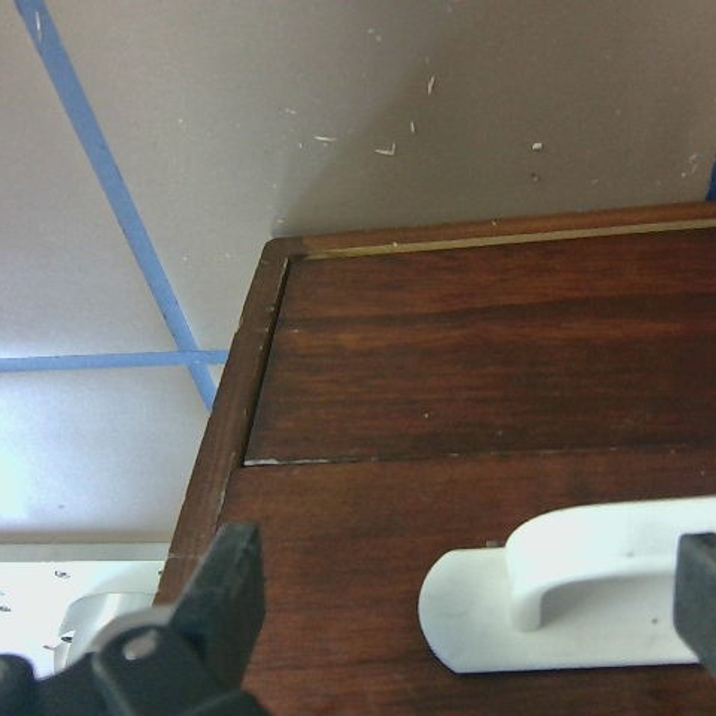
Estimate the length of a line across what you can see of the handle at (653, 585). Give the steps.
Real size ≈ 3.8 cm
Endpoints: (647, 502), (659, 664)
Size in the image = √((659 - 647)² + (664 - 502)²) = 162 px
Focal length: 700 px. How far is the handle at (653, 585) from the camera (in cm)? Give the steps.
Depth = focal length · real size / size in the image = 700 · 3.8 / 162 = 16.4 cm
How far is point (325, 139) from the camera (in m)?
0.26
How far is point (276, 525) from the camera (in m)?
0.20
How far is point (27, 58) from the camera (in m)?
0.24
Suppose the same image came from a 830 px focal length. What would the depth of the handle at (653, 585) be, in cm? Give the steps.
Depth = focal length · real size / size in the image = 830 · 3.8 / 162 = 19.5 cm
